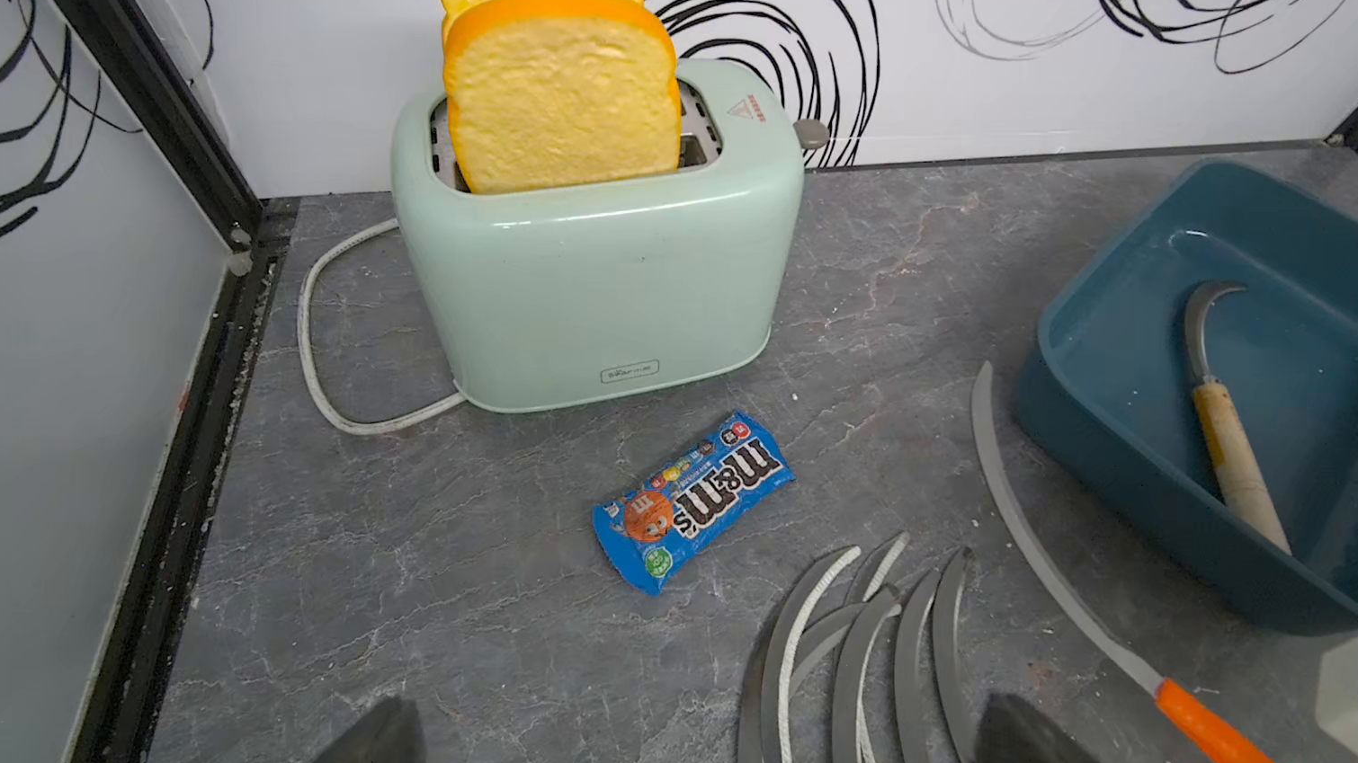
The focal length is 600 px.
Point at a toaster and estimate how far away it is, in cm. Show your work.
Pixel: (603, 290)
Endpoints: (411, 261), (797, 211)
Span in pixels = √((797 − 411)² + (261 − 211)²) = 389 px
Real span ≈ 20.5 cm
Depth = focal length × real span / span in pixels = 600 × 20.5 / 389 = 31.6 cm
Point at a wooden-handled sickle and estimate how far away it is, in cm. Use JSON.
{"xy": [1245, 492], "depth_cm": 39.7}
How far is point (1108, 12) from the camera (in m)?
0.56
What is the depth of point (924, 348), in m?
0.47
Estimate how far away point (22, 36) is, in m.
0.35
